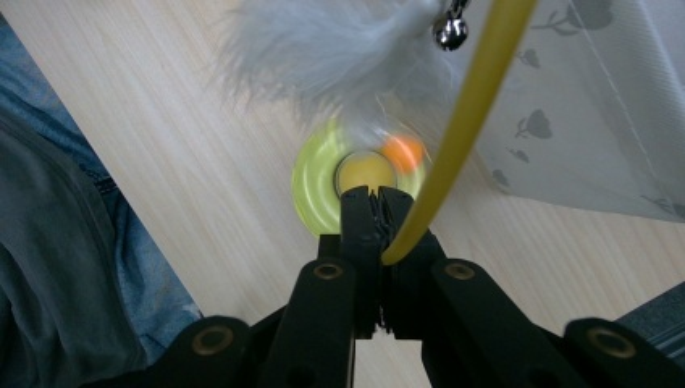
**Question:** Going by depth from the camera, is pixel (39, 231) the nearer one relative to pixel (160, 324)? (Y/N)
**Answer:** Y

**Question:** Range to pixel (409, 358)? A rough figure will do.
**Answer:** approx. 0.34 metres

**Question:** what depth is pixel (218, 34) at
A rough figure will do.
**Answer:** approx. 0.32 metres

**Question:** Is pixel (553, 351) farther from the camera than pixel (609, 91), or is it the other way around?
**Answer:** pixel (609, 91)

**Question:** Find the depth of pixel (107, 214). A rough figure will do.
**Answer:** approx. 0.36 metres

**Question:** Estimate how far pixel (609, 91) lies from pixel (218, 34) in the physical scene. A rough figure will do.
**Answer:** approx. 0.30 metres

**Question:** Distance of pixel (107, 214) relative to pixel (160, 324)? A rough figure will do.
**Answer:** approx. 0.13 metres

